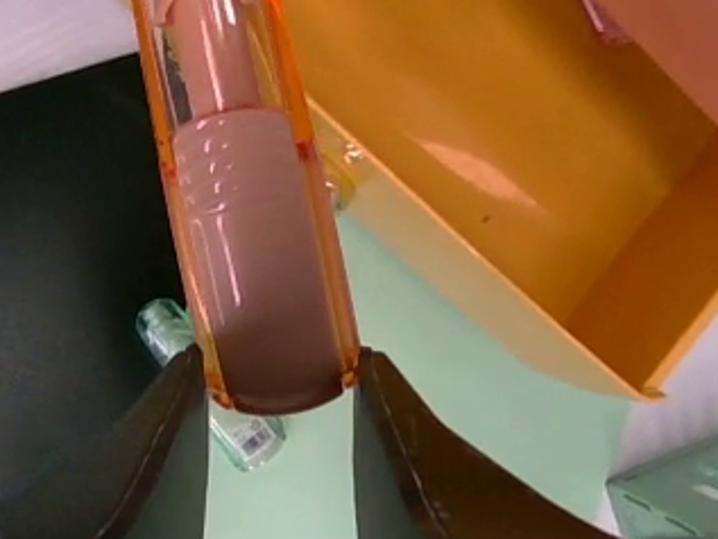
<question>In this picture, how far from the camera is the open yellow drawer near (456, 41)? Tell me briefly.</question>
<answer>Roughly 31.9 cm from the viewpoint.</answer>
<question>i need the depth for the orange translucent tube near (234, 134)
Answer in a sentence.</question>
<answer>It's 14.3 cm away.</answer>
<question>Which is closer: the spot at pixel (528, 214), the spot at pixel (161, 286)? Tell me briefly.</question>
<answer>the spot at pixel (528, 214)</answer>
<question>What's the camera depth reading for the spot at pixel (567, 75)? Tell me briefly.</question>
<answer>About 32.8 cm.</answer>
<question>How far does the spot at pixel (275, 69) lie from the point of view of this shot? Answer in a sentence.</question>
<answer>Its depth is about 15.0 cm.</answer>
<question>From where this photo was taken, how far away is the spot at pixel (19, 30)? Tell me briefly.</question>
<answer>Looks like 37.8 cm.</answer>
